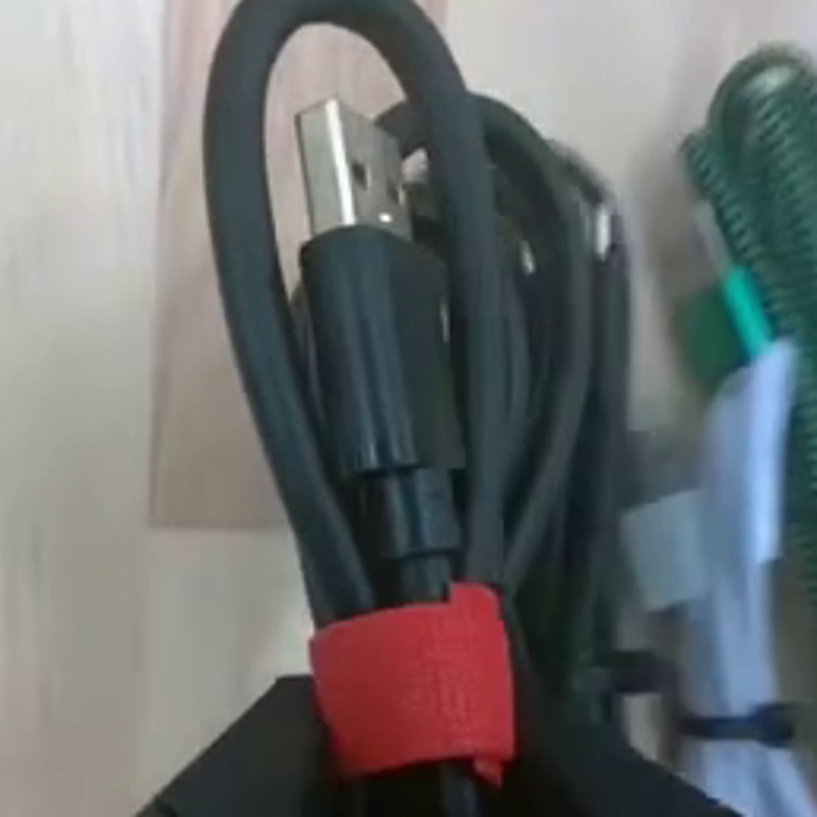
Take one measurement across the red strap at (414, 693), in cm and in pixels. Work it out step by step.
Physical size: about 1.7 cm
Opposite edges: (322, 709), (512, 677)
Size in pixels = sqrt((512 - 322)^2 + (709 - 677)^2) = 193 px
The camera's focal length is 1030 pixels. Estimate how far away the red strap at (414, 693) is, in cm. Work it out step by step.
Distance from the camera = focal length * physical size / size in pixels = 1030 * 1.7 / 193 = 9.1 cm
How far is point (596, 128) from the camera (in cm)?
17.6
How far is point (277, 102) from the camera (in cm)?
16.6
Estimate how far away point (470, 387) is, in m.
0.100
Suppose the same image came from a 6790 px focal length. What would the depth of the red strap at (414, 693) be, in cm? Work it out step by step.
Distance from the camera = focal length * physical size / size in pixels = 6790 * 1.7 / 193 = 59.8 cm
